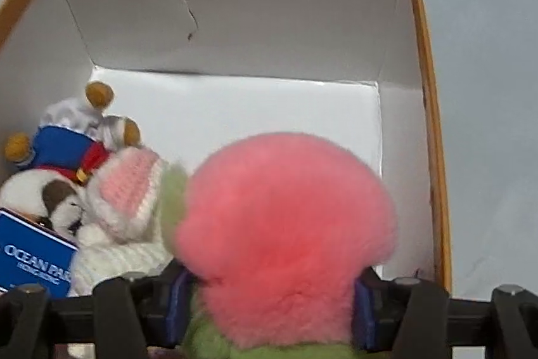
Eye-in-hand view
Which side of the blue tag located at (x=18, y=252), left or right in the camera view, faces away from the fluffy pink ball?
Left.

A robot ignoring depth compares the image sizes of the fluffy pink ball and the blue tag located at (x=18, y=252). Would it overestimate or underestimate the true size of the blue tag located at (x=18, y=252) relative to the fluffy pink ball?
Underestimate.

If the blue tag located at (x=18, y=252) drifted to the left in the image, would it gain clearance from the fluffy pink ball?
Yes.

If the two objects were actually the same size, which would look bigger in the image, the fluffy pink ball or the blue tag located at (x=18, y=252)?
The fluffy pink ball.

